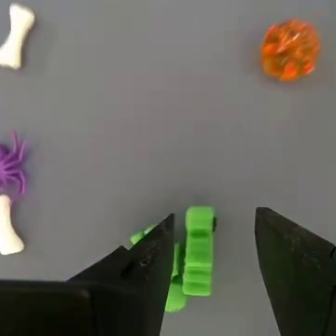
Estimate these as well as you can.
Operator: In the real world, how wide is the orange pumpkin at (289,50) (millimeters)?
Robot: 24 millimeters
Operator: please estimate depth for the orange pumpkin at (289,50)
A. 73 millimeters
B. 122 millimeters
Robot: B
